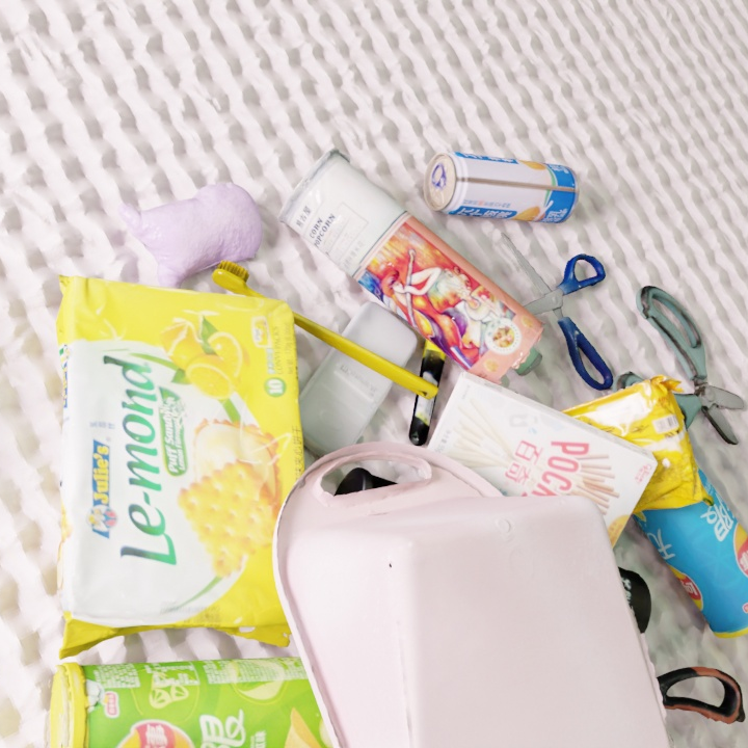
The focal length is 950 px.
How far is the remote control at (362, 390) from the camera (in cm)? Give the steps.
Edges: (395, 314), (308, 450)
True size across the line of sight ≈ 12.2 cm
Size in the image = √((395 − 308)² + (450 − 314)²) = 161 px
Distance from the camera = focal length × true size / size in the image = 950 × 12.2 / 161 = 72.0 cm
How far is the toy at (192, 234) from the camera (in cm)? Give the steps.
Edges: (143, 245), (255, 202)
True size across the line of sight ≈ 8.8 cm
Size in the image = √((255 − 143)² + (245 − 202)²) = 120 px
Distance from the camera = focal length × true size / size in the image = 950 × 8.8 / 120 = 69.7 cm
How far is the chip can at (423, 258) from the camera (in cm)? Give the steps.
Edges: (303, 179), (523, 361)
True size across the line of sight ≈ 22.2 cm
Size in the image = √((523 − 303)² + (361 − 179)²) = 286 px
Distance from the camera = focal length × true size / size in the image = 950 × 22.2 / 286 = 73.7 cm
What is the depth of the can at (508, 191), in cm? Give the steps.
Edges: (424, 180), (576, 196)
True size across the line of sight ≈ 13.5 cm
Size in the image = √((576 − 424)² + (196 − 180)²) = 153 px
Distance from the camera = focal length × true size / size in the image = 950 × 13.5 / 153 = 83.8 cm
